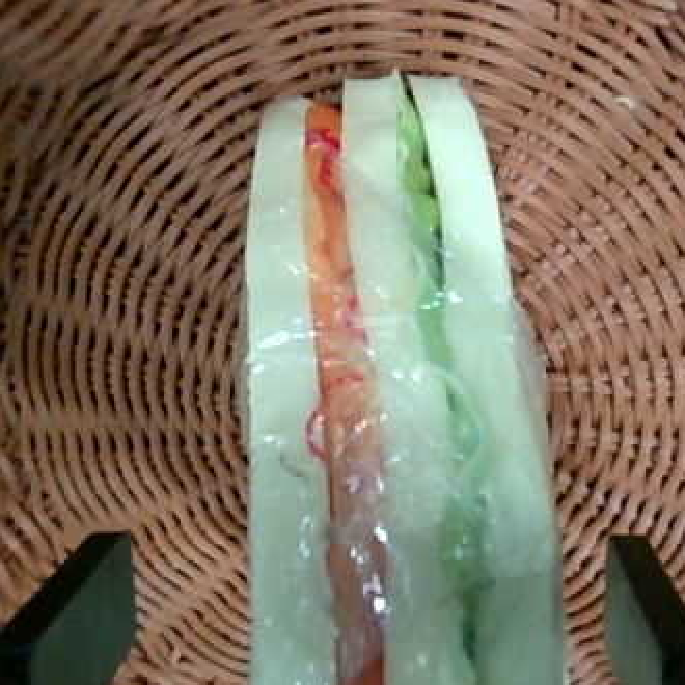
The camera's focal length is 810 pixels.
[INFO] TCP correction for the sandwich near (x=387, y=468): 0 cm right, 3 cm up
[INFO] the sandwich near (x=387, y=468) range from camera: 13 cm
